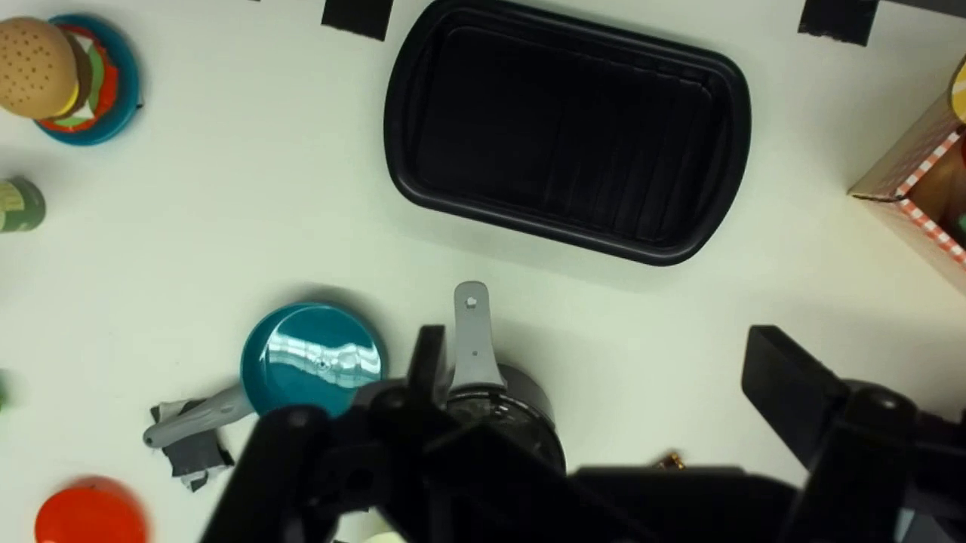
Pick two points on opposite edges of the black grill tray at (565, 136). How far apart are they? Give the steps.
True size ≈ 25.9 cm
Edge pixels: (389, 83), (743, 174)
Size in the image = √((743 − 389)² + (174 − 83)²) = 366 px
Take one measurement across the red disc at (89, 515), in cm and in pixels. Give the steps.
True size ≈ 8.5 cm
Edge pixels: (38, 515), (139, 515)
Size in the image = 139 − 38 = 101 px
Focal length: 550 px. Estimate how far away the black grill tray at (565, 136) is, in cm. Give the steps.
Distance = focal length × true size ÷ size in the image = 550 × 25.9 ÷ 366 = 38.9 cm
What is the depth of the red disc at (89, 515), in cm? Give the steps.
Distance = focal length × true size ÷ size in the image = 550 × 8.5 ÷ 101 = 46.3 cm
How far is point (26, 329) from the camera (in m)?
0.47
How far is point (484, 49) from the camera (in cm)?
40.6
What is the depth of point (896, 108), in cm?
40.2
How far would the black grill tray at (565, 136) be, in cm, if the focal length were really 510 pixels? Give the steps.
Distance = focal length × true size ÷ size in the image = 510 × 25.9 ÷ 366 = 36.1 cm
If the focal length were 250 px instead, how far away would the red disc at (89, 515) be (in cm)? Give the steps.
Distance = focal length × true size ÷ size in the image = 250 × 8.5 ÷ 101 = 21.0 cm
